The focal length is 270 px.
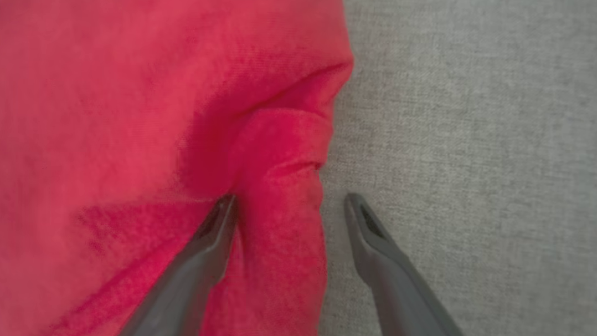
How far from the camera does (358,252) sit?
85 millimetres

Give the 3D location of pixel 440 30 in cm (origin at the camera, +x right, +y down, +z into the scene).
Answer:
(5.2, -5.1, 10.3)

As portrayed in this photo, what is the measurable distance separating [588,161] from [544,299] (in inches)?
1.95

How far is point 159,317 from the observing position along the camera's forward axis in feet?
0.194

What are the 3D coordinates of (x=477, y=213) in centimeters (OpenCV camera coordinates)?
(6.3, 1.6, 9.2)

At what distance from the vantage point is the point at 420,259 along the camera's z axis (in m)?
0.093

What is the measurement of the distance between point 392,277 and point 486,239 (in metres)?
0.046

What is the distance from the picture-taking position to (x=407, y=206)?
0.096m

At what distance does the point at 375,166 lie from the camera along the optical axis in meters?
0.100

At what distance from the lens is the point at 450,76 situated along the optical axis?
10.0 centimetres

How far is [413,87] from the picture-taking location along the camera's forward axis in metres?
0.102

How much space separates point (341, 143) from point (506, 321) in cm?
8.6

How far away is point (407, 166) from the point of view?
9.8 centimetres

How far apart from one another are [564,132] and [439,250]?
0.191 ft

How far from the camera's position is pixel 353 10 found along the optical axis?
0.362 feet

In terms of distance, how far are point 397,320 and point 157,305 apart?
5.8 centimetres

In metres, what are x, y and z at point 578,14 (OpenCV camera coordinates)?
(0.100, -0.055, 0.095)

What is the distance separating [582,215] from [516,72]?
5.4 centimetres
